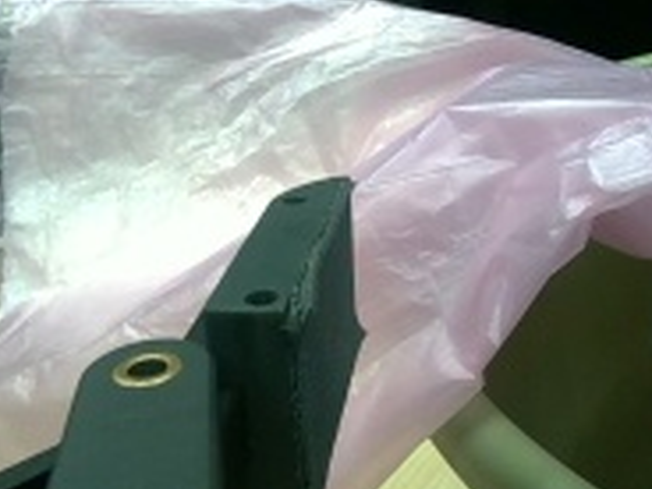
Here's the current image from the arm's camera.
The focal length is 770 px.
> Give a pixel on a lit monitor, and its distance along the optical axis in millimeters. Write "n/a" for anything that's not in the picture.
n/a
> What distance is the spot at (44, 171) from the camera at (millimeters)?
190
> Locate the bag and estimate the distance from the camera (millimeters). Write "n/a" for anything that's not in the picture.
(232, 108), 184 mm
